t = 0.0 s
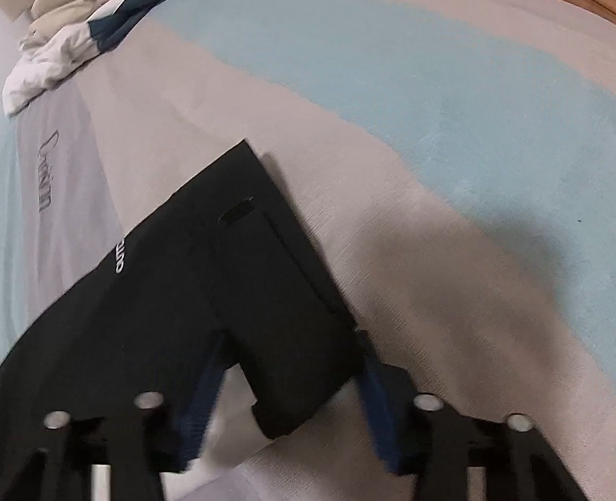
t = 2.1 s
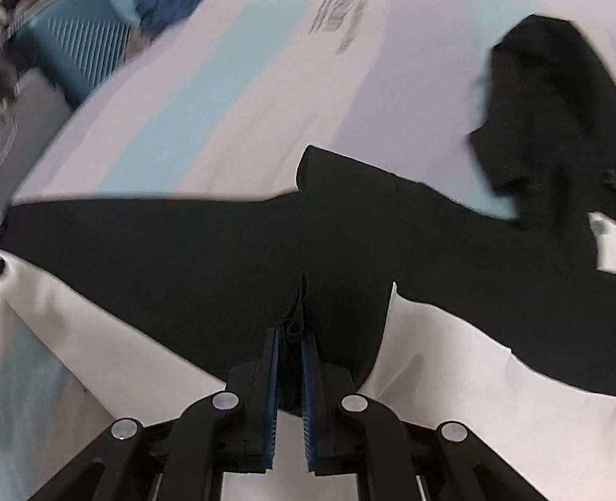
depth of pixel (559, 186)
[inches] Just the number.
8.4
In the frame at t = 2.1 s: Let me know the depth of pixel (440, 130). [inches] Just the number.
11.9
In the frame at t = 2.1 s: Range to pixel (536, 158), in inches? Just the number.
9.2
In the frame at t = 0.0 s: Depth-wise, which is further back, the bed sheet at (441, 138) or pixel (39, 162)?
pixel (39, 162)
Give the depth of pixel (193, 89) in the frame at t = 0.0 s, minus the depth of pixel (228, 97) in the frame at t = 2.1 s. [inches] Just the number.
-6.1
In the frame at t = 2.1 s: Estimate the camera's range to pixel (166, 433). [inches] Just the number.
2.7
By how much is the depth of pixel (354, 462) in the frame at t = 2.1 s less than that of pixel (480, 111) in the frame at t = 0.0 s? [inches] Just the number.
3.4
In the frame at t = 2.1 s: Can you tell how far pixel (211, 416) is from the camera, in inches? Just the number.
2.7
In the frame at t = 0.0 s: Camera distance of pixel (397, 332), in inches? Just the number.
4.9
